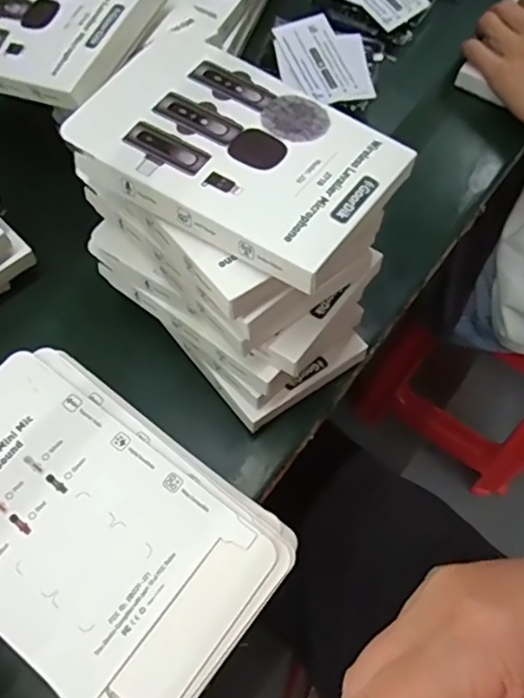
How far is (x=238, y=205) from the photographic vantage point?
281 mm

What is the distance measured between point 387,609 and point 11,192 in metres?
0.448

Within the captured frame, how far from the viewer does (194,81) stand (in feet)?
1.057

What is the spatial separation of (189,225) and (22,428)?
15.0cm

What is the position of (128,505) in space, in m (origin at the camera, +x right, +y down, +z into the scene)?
(-0.071, 0.084, 0.306)

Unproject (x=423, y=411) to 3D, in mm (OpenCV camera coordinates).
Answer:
(284, 110, 1011)

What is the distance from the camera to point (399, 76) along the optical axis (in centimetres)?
57.0

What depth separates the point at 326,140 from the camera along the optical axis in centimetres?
30.3

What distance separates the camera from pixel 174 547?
0.298 metres

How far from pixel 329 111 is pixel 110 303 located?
0.702ft

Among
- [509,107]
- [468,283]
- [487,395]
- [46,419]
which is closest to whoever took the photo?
[46,419]

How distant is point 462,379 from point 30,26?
3.027 feet

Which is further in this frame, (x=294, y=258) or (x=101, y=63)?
(x=101, y=63)

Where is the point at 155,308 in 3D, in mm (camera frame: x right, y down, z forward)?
(-70, -27, 380)

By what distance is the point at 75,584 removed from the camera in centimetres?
29.1

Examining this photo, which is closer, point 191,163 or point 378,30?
point 191,163

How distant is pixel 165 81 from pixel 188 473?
0.711ft

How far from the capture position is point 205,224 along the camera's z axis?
11.19 inches

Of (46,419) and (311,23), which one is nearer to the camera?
(46,419)

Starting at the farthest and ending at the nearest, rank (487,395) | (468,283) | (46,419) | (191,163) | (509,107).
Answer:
(487,395), (468,283), (509,107), (46,419), (191,163)

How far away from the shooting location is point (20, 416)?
1.080 ft

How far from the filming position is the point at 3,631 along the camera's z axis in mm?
282

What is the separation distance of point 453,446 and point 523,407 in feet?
0.536
